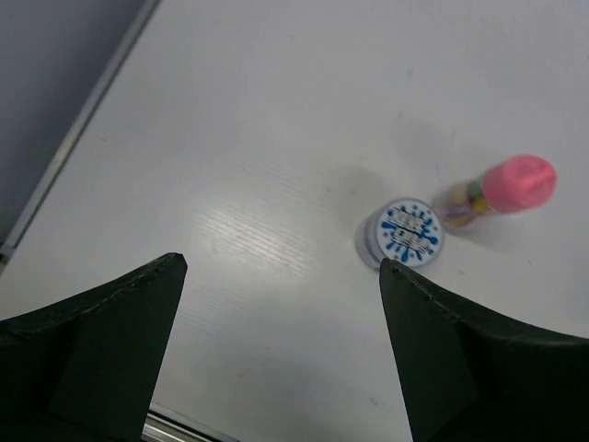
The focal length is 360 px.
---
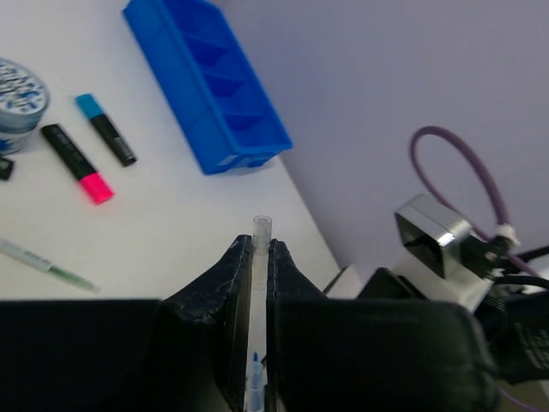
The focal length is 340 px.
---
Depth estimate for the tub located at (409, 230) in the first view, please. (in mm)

~313mm

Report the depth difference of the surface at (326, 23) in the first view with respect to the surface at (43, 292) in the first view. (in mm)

~68mm

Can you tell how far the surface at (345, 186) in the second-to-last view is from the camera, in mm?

~387mm

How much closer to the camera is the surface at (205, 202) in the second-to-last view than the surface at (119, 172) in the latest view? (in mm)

64mm

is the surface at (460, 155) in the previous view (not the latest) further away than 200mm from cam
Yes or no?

yes

